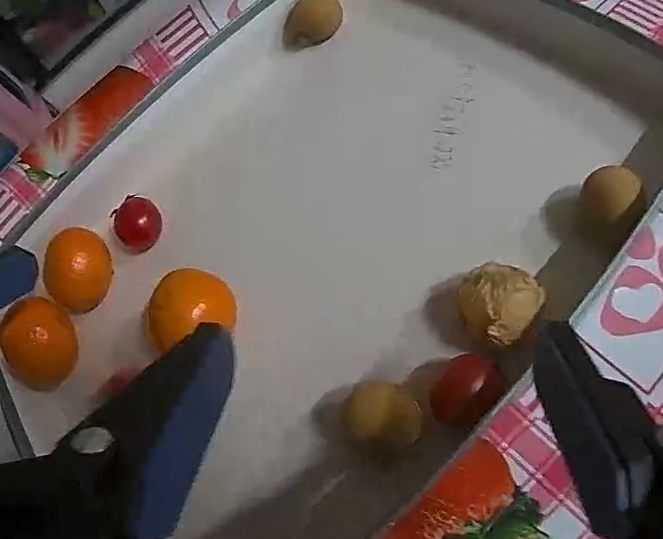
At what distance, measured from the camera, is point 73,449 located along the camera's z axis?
0.254ft

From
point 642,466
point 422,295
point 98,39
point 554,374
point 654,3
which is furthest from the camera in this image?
point 98,39

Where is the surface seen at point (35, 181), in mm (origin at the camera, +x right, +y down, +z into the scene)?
(-169, -44, 270)

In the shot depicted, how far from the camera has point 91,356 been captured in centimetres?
23.1

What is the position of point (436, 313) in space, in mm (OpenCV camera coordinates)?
(38, 16, 191)

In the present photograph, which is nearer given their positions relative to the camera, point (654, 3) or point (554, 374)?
point (554, 374)

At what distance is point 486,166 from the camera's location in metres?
0.208

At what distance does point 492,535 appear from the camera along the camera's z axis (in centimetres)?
15.7

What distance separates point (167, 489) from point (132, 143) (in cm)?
21.1

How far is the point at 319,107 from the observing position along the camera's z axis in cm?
24.8

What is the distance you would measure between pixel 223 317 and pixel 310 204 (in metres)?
0.064

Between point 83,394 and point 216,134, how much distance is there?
0.470 ft

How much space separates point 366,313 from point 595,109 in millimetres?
129

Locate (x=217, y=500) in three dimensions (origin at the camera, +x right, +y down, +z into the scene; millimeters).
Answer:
(-44, 88, 188)

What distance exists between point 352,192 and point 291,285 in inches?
1.83

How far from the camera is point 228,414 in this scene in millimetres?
201

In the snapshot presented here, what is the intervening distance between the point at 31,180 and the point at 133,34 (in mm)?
1246

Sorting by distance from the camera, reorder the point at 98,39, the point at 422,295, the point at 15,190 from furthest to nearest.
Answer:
the point at 98,39, the point at 15,190, the point at 422,295

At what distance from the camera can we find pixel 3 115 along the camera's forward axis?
963mm

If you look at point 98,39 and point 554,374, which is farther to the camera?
point 98,39

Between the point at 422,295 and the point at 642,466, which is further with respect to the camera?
the point at 422,295

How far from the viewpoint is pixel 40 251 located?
0.822 ft

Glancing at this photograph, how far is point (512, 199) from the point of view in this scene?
0.199 m
